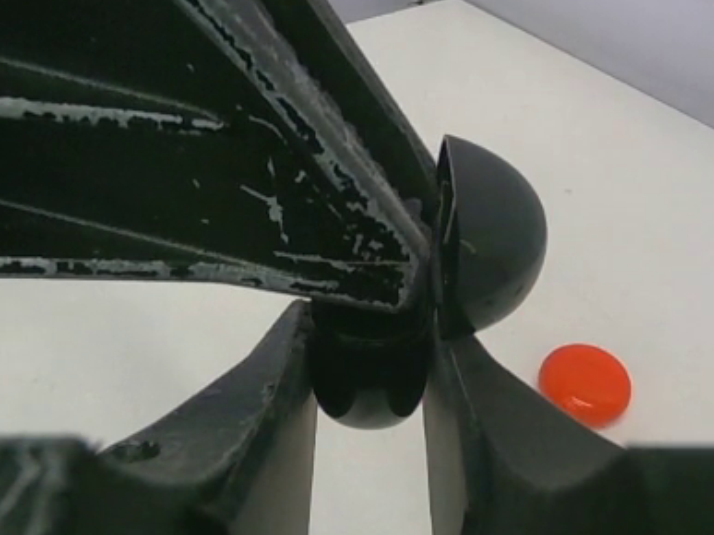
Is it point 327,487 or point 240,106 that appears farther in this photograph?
point 327,487

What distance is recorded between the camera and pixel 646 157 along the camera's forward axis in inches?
22.67

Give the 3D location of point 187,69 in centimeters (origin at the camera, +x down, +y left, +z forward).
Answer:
(-2.3, 2.0, 8.3)

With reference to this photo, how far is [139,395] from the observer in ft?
1.307

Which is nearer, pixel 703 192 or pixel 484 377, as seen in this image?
pixel 484 377

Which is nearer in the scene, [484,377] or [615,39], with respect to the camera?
[484,377]

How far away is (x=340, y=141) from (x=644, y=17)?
0.663 m

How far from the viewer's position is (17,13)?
7.9cm

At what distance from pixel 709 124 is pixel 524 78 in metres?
0.173

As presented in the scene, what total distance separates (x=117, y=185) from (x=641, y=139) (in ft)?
1.907

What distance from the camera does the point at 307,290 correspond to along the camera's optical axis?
0.345 ft

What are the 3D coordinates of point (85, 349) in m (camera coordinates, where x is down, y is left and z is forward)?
(0.047, 0.157, 0.422)

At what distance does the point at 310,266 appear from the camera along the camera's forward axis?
4.03 inches

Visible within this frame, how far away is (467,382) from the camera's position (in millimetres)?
99

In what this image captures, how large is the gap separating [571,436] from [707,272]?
1.468 feet

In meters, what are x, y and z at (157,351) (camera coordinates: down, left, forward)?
(0.048, 0.115, 0.422)

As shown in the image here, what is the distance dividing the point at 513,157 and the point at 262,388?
0.507m

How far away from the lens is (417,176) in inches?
4.51

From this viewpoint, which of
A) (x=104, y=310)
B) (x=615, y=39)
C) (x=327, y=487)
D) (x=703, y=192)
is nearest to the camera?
(x=327, y=487)

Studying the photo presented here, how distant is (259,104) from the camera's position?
8.6cm

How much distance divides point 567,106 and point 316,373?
1.882 ft

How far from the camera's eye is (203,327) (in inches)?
17.16

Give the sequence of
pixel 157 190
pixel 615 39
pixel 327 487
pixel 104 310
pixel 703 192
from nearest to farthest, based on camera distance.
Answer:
pixel 157 190
pixel 327 487
pixel 104 310
pixel 703 192
pixel 615 39
